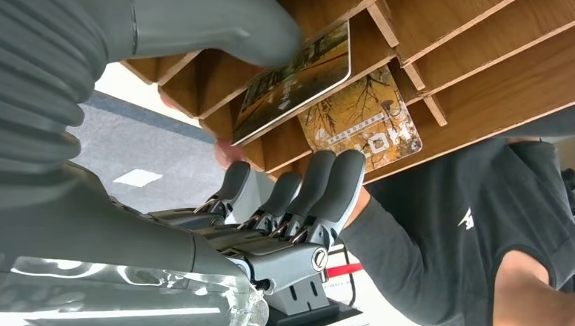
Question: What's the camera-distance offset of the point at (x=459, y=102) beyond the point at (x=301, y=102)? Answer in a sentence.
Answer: That's about 4.8 cm.

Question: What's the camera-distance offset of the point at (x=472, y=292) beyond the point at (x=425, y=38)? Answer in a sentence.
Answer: That's about 40.7 cm.

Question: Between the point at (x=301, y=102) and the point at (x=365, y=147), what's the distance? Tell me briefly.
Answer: Approximately 5.7 cm.

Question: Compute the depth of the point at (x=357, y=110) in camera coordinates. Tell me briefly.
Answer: Somewhere near 14.8 cm.

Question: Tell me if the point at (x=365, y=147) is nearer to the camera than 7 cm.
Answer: Nope.

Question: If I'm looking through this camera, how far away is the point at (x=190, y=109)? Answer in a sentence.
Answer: I'd say 15.3 cm.

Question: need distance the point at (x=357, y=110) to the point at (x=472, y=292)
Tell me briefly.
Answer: Straight line: 52.6 cm.

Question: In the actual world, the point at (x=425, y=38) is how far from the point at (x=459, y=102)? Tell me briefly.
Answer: About 4.7 cm apart.

